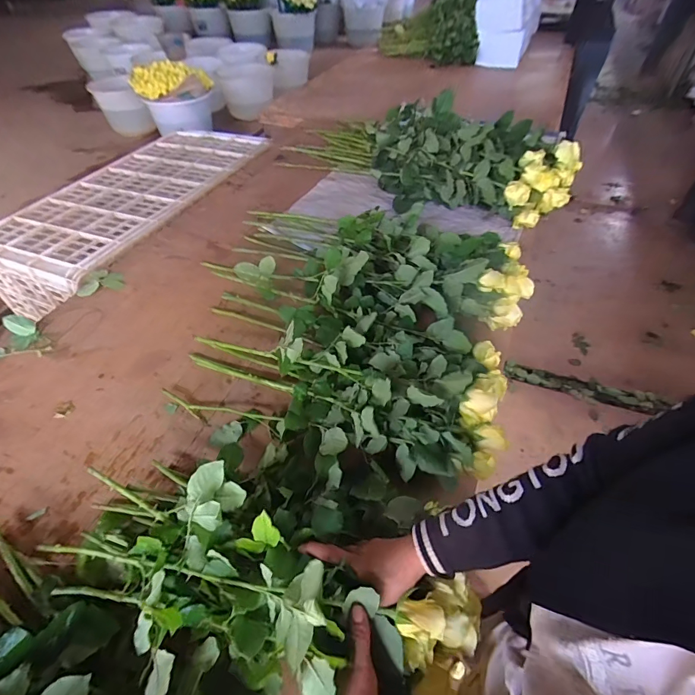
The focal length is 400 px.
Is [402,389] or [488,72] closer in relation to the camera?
[402,389]

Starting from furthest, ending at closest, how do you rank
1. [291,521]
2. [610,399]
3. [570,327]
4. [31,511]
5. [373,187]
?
1. [570,327]
2. [610,399]
3. [373,187]
4. [31,511]
5. [291,521]

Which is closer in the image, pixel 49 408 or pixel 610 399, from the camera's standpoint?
pixel 49 408

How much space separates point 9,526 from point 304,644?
0.490 m

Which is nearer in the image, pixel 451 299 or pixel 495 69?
pixel 451 299

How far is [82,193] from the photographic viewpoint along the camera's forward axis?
1.415 m

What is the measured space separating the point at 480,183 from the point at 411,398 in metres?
0.694

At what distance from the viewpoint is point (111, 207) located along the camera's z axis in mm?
1346

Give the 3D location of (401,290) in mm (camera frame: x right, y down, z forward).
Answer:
(114, -120, 828)

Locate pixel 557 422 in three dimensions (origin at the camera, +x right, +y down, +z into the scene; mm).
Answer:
(822, 294, 1547)

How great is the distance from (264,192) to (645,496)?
1193mm

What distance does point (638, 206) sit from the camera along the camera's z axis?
2.298m

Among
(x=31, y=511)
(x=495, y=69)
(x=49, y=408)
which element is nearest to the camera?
(x=31, y=511)

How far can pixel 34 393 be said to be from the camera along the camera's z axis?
0.715 m

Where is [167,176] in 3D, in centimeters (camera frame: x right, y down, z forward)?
(-68.4, -65.1, 150.6)

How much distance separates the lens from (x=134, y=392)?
727mm

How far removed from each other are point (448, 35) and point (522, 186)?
70.18 inches

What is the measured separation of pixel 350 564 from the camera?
0.432 metres

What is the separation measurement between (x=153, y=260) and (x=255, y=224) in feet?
0.891

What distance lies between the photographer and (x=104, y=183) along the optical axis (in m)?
1.489

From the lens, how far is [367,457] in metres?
0.598

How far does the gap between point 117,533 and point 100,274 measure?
64.3 cm

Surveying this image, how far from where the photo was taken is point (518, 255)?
34.64 inches
